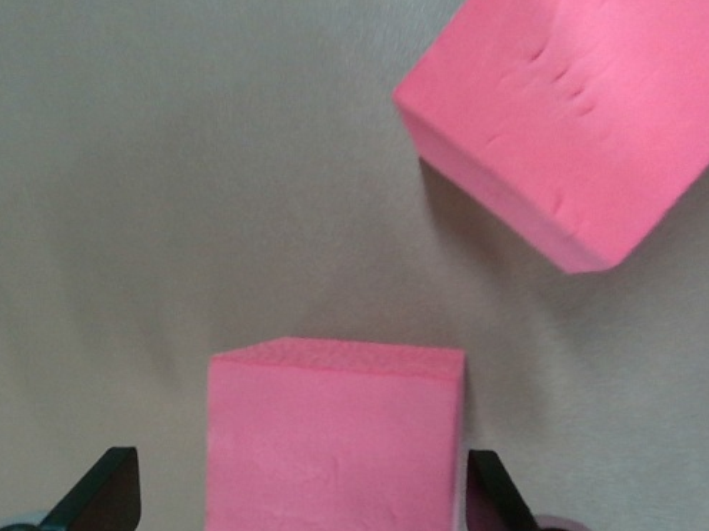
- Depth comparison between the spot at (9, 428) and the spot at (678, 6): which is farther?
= spot at (9, 428)
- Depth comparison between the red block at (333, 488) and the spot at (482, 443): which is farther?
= spot at (482, 443)
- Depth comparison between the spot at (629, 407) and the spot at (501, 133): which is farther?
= spot at (629, 407)
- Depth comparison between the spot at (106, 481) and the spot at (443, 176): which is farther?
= spot at (443, 176)
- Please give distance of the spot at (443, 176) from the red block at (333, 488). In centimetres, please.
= 10.3
